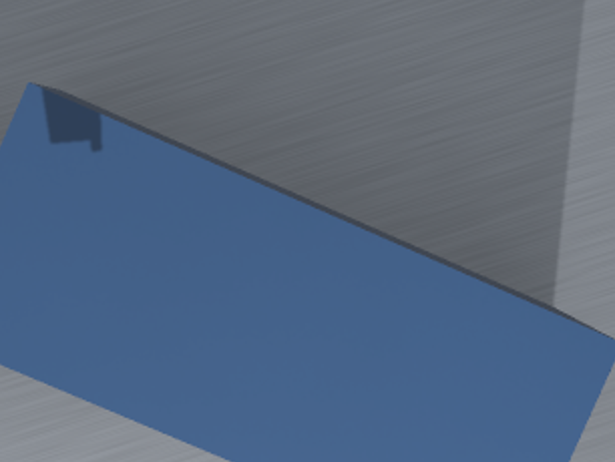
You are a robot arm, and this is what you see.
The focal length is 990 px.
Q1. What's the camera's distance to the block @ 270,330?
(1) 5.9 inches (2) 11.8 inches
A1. 1

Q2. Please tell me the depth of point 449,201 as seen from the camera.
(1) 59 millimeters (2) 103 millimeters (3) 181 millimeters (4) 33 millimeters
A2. 3

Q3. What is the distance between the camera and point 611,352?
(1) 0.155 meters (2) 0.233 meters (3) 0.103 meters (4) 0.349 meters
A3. 1

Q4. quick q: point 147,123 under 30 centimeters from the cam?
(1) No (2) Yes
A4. 2

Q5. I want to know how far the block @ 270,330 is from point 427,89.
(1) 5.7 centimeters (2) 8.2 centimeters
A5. 1

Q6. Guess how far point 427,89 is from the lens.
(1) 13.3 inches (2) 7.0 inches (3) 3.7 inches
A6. 2

